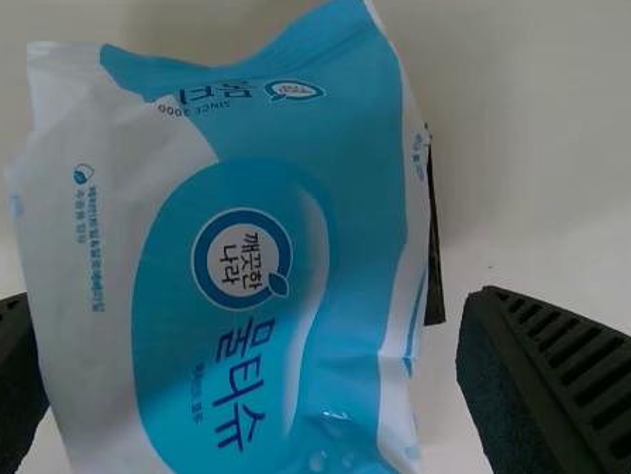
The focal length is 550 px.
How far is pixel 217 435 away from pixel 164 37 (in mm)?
106

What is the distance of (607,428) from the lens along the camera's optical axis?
0.248 feet

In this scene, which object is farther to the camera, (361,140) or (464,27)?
(464,27)

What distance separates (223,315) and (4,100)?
10.6 centimetres

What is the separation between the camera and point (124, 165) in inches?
3.70

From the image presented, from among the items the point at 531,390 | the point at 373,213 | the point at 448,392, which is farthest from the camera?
the point at 448,392

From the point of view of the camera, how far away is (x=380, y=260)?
0.111m

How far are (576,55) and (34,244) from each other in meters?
0.139

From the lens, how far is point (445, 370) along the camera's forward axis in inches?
6.63

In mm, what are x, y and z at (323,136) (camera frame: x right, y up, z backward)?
(1, 19, -103)

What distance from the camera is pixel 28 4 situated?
150 millimetres

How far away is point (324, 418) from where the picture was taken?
0.114 m

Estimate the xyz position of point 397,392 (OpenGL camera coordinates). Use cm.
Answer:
(1.8, -3.4, -12.0)

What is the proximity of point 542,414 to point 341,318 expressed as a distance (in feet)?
0.137

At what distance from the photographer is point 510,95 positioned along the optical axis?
0.151 m

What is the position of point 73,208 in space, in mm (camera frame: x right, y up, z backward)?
(-42, 5, -94)

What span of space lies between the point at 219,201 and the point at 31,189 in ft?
0.108

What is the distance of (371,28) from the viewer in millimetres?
116

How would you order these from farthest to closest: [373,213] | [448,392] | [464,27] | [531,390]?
[448,392], [464,27], [373,213], [531,390]

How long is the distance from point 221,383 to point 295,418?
0.018 metres

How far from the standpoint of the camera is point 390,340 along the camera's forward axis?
11.6 centimetres

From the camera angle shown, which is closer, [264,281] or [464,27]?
[264,281]

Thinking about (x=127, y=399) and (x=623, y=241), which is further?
(x=623, y=241)
